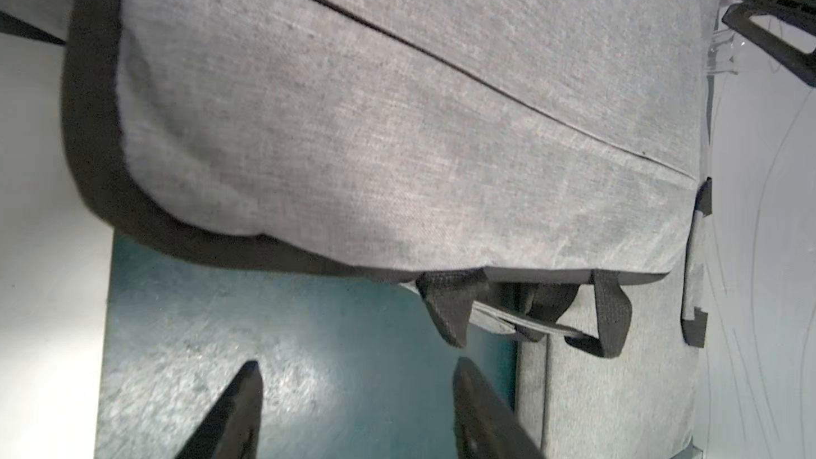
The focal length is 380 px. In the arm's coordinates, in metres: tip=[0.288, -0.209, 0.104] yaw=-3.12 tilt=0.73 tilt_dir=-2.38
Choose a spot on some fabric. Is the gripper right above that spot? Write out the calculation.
Fabric: pixel (301, 132)
Going straight down, the gripper lands at: (250, 298)
Offset right in the image ≈ -0.012 m (as if seen from straight overhead; perspective puts the point's pixel right of the landing spot)
Offset up in the image ≈ 0.061 m
Image right, in the arm's axes = (cos(yaw), sin(yaw)) = (cos(-3.12), sin(-3.12)) = (-1.000, -0.022)
Image up, in the arm's axes = (-sin(yaw), cos(yaw)) = (0.022, -1.000)
Move = offset right × image right + offset up × image up = -0.012 × (-1.000, -0.022) + 0.061 × (0.022, -1.000) = (0.013, -0.061) m
New position = tip + move = (0.288, -0.209) + (0.013, -0.061) = (0.301, -0.270) m
Distance to move = √(0.013² + (-0.061)²) = 0.062 m
Lined up (within 0.02 m)? 0.062 ≥ 0.02, so no
